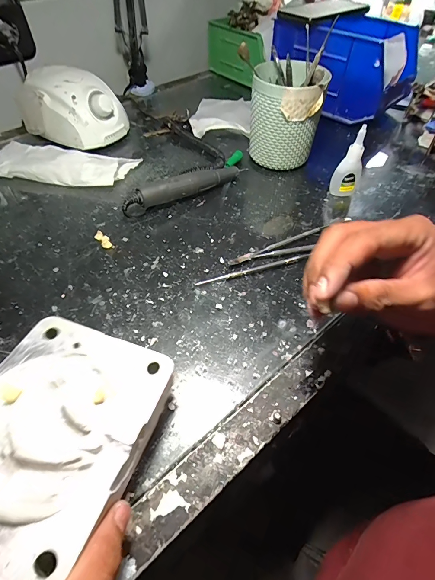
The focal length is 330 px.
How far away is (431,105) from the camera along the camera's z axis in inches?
21.57

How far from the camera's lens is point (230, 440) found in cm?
24.2

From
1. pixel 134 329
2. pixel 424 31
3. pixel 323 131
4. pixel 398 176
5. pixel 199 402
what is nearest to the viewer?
pixel 199 402

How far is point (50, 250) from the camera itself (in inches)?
14.63

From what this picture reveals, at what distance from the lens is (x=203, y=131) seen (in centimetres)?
51.6

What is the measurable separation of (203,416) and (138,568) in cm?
10.0

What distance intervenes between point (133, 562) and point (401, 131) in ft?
2.204

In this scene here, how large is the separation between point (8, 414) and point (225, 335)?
0.573 ft

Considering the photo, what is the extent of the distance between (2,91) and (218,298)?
0.545m

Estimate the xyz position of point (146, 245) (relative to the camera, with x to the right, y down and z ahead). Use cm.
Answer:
(-8.2, -5.0, 37.8)

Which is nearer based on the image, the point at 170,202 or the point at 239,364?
the point at 239,364

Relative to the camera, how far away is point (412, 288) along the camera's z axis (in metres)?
0.205

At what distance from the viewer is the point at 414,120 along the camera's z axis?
0.582 metres

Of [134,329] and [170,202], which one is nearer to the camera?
[134,329]

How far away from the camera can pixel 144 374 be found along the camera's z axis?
0.226 meters

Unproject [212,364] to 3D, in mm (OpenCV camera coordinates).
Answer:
(-4, 66, 282)

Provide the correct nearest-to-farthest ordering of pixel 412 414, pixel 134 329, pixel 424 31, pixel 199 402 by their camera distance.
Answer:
pixel 199 402, pixel 134 329, pixel 424 31, pixel 412 414

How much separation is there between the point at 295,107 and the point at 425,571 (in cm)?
45.3

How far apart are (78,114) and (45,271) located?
10.23 inches

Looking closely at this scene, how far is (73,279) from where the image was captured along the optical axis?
343mm

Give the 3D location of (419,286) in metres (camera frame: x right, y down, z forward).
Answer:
(0.126, -0.001, 0.206)

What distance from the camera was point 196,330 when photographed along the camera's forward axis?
0.996ft

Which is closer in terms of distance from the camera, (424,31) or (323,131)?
(323,131)
